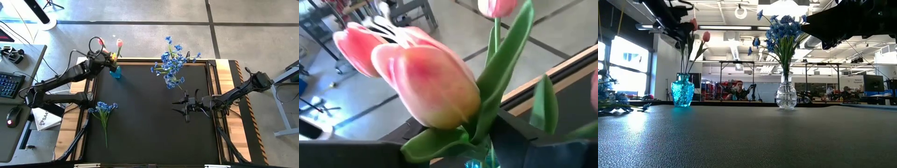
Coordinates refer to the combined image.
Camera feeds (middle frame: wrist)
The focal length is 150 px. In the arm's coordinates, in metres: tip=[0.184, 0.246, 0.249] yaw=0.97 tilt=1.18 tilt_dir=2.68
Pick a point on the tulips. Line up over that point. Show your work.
Tulips: pixel (425, 88)
Going straight down, the gripper lands at: (463, 111)
Offset right in the image ≈ -0.006 m
Offset up in the image ≈ -0.019 m, ignoring height (the point only appears above the landing spot because of the viewpoint)
Image right, in the arm's axes = (cos(yaw), sin(yaw)) = (cos(0.97), sin(0.97)) = (0.565, 0.825)
Image up, in the arm's axes = (-sin(yaw), cos(yaw)) = (-0.825, 0.565)
Move = offset right · image right + offset up · image up = -0.006 · (0.565, 0.825) + (-0.019) · (-0.825, 0.565) = (0.012, -0.016) m
Goal = tip + move = (0.184, 0.246) + (0.012, -0.016) = (0.196, 0.230) m
Distance to move = √(0.012² + (-0.016)²) = 0.02000 m
Lined up before the move (within 0.02 m)? 0.02000 ≥ 0.02, so no
